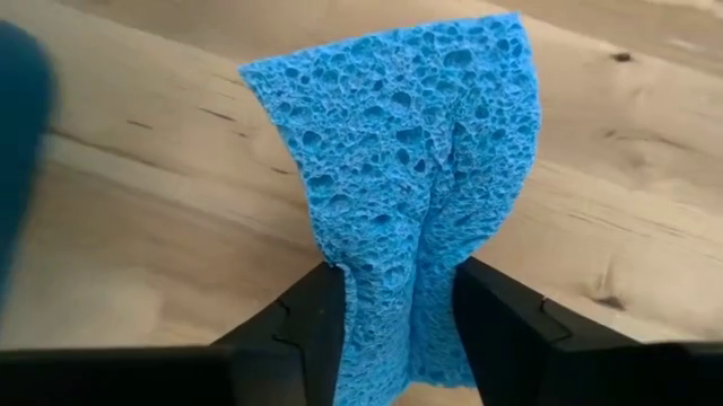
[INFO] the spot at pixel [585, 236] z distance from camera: 14 centimetres
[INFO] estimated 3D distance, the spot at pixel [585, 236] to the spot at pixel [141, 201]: 17 centimetres
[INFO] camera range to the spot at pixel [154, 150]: 14 centimetres
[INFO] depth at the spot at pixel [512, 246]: 14 centimetres
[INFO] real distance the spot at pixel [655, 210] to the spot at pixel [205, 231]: 17 centimetres
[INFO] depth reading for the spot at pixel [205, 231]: 14 centimetres
